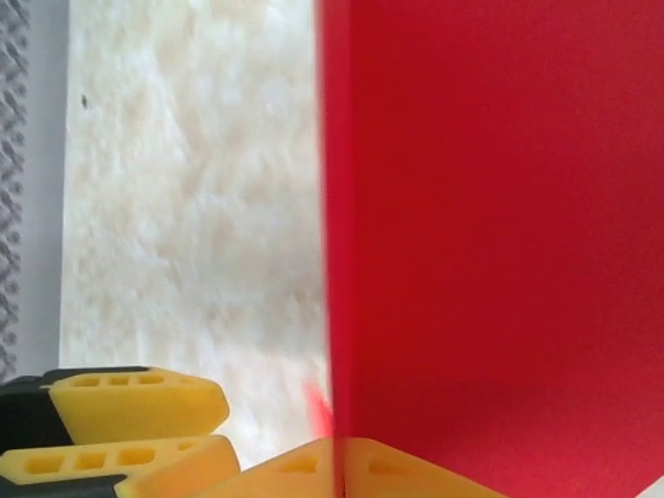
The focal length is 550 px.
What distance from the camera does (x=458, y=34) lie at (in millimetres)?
161

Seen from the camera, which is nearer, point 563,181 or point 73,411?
point 563,181

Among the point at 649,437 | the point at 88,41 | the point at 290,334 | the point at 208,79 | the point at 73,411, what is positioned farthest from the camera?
the point at 88,41

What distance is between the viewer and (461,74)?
0.527 feet

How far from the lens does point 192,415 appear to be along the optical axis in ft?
0.649

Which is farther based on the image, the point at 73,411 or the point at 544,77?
the point at 73,411

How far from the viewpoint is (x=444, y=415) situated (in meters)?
0.160

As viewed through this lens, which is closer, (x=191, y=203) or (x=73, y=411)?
(x=73, y=411)

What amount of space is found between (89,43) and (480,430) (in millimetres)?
576

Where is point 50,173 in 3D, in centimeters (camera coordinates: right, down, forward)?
(-33.7, -9.1, 66.1)

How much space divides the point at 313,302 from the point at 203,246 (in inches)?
4.74

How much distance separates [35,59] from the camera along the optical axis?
661mm

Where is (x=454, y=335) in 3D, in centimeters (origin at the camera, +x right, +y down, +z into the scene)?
(3.6, 2.6, 16.0)

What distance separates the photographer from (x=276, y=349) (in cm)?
29.4

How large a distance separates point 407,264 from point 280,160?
153 mm

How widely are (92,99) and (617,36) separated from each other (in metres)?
0.528

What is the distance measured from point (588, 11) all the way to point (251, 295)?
0.733 feet

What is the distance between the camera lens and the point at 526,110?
0.154 meters

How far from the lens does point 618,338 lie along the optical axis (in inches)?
5.76

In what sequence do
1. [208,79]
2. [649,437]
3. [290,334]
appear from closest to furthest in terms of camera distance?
[649,437]
[290,334]
[208,79]

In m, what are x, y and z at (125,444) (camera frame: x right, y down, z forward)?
(-0.057, 0.054, 0.152)

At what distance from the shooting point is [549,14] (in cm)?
15.3

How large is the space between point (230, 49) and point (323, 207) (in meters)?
0.148
